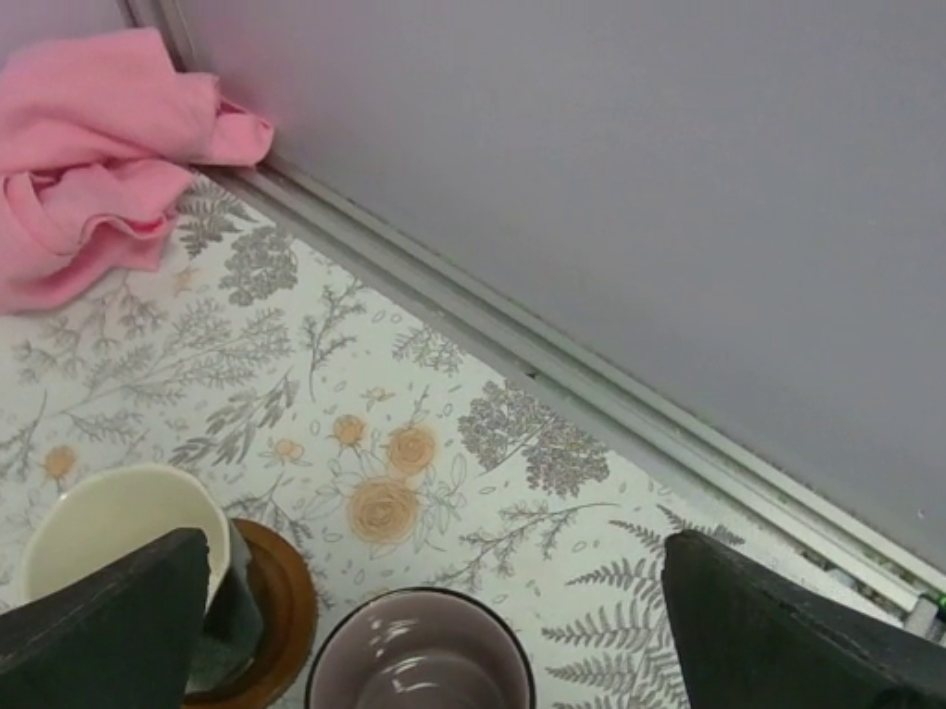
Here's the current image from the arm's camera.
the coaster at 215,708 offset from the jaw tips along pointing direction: 7.4 centimeters
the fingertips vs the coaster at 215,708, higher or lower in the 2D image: higher
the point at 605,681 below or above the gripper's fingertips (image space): below
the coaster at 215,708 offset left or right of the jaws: 10.9 centimeters to the left
